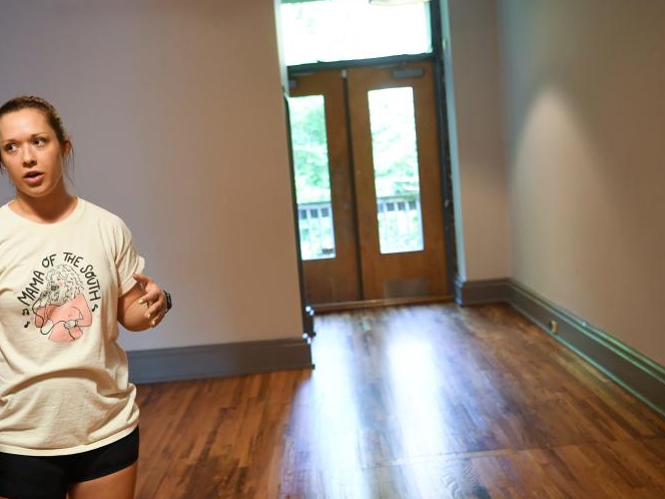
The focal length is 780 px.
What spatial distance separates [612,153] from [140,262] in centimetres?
328

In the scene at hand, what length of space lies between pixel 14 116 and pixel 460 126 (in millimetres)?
5701

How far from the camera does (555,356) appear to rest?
5189 millimetres

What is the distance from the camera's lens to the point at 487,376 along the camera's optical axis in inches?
190

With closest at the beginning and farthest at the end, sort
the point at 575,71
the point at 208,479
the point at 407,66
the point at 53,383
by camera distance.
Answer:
the point at 53,383 < the point at 208,479 < the point at 575,71 < the point at 407,66

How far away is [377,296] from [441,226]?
91 cm

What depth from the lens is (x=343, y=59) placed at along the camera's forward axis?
738 cm

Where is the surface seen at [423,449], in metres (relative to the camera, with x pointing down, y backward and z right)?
(0.93, -3.66, 0.42)

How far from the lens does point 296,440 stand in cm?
391

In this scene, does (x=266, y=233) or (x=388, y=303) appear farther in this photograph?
(x=388, y=303)

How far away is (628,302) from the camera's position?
4361 mm

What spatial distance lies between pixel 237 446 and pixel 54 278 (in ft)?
7.92

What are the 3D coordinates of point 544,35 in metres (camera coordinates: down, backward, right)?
(-1.50, -5.56, 1.48)

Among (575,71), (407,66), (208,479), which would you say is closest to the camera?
(208,479)

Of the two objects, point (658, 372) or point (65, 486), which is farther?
point (658, 372)

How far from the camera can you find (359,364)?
537 cm

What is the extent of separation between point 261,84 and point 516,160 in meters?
2.59

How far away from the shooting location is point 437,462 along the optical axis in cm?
348

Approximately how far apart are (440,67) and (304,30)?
1314 millimetres

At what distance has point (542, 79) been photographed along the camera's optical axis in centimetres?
571

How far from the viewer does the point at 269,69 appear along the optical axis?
16.8 feet

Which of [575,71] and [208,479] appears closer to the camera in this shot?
[208,479]

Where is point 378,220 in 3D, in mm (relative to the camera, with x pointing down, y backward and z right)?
(-275, -7559, 437)
